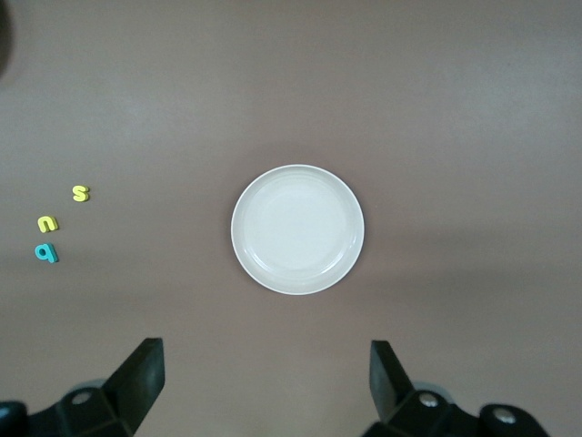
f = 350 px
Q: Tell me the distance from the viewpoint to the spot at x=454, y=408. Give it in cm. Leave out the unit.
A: 10.5
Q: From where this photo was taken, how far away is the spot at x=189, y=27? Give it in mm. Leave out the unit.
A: 500
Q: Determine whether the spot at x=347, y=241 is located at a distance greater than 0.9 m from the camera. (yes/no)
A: no
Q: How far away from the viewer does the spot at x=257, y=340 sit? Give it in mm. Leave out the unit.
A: 581
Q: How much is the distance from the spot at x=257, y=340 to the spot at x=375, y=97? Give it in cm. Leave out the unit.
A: 42.2
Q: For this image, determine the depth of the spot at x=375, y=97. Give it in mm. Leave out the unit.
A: 514
